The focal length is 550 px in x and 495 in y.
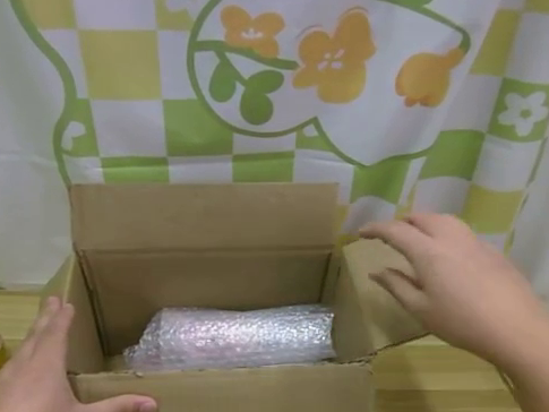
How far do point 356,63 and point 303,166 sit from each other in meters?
0.138

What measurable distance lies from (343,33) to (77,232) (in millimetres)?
342

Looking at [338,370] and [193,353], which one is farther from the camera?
[193,353]

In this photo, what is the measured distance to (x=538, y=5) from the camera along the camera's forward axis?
0.574m

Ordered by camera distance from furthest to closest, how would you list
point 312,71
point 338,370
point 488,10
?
point 312,71, point 488,10, point 338,370

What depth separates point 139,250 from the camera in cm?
55.7

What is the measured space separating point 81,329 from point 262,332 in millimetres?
189

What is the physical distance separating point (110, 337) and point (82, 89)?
0.300 metres

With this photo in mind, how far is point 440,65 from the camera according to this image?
56.7 centimetres

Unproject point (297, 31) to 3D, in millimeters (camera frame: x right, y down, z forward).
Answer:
(21, -182, 558)

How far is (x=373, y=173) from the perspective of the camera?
639 millimetres

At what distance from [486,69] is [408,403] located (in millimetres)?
415

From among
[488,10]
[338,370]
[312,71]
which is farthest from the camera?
[312,71]

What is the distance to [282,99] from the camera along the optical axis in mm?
601

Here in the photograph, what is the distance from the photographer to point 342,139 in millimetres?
629

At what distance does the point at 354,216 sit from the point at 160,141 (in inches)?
9.68

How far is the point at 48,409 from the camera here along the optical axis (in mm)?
354

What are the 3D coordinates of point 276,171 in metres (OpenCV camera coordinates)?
(0.002, -0.043, 0.661)

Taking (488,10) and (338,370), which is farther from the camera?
(488,10)

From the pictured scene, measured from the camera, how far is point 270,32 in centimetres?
55.6

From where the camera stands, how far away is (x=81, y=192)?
51.6cm

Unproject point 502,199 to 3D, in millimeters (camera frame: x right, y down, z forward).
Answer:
(280, -8, 686)
